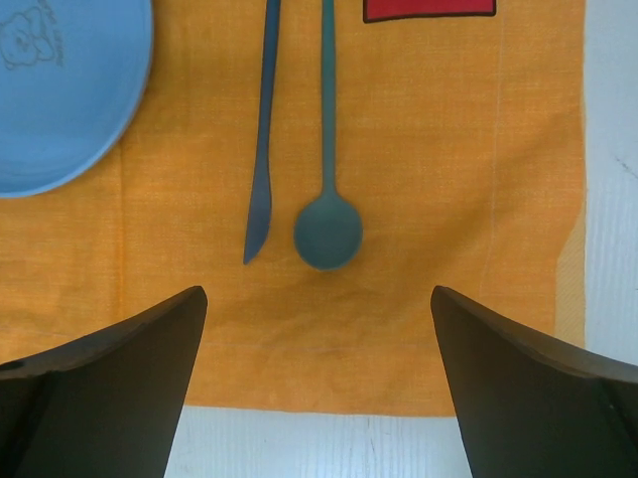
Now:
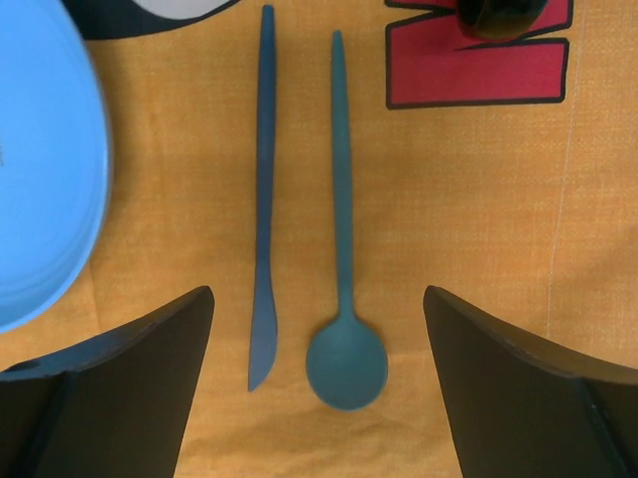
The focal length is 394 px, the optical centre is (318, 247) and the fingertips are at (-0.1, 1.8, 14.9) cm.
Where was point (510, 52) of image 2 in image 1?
out of view
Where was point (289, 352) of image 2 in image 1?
[280, 228]
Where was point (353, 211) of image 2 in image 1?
[336, 103]
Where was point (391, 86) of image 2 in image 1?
[367, 4]
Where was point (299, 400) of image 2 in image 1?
[287, 273]
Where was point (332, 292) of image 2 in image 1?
[317, 172]
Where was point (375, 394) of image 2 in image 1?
[351, 259]
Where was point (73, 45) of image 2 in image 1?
out of view
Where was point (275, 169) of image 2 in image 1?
[276, 71]
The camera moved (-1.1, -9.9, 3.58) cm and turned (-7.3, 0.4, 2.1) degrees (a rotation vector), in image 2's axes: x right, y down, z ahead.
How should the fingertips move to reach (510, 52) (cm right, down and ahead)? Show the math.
In image 1: out of view, so can't triangulate
Estimated depth: about 16.4 cm
Right of the camera = (x - centre x) * depth / focal length = (510 - 318) * 16.4 / 394 = 8.0 cm
Down from the camera = (y - centre y) * depth / focal length = (52 - 247) * 16.4 / 394 = -8.1 cm
Offset = (right, down, depth) - fingertips = (8.0, -8.1, 16.4) - (-0.1, 1.8, 14.9) = (8.1, -9.9, 1.5) cm
Between the fingers? no
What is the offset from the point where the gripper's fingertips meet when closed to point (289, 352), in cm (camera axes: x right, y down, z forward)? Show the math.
In image 1: (280, 228)
Lens distortion: small
With the camera's turn undone = (280, 228) rotated by (7.3, -0.4, -2.1) degrees = (275, 179)
Shift in y = 179 - 352 = -173 px
Pixels from centre = 179 - 247 = -68 px
Depth = (focal length * move down - pixels from centre * move ahead) / shift = (394 * (-9.9) - (-68) * 3.58) / (-173) = (-3900.6 - (-243.44)) / (-173) = -3657.16 / (-173) = 21.1 cm
Right of the camera = (x - centre x) * depth / focal length = (289 - 318) * 21.1 / 394 = -1.6 cm
Down from the camera = (y - centre y) * depth / focal length = (352 - 247) * 21.1 / 394 = 5.6 cm
Offset = (right, down, depth) - fingertips = (-1.6, 5.6, 21.1) - (-0.1, 1.8, 14.9) = (-1.5, 3.8, 6.2) cm
Between the fingers? no
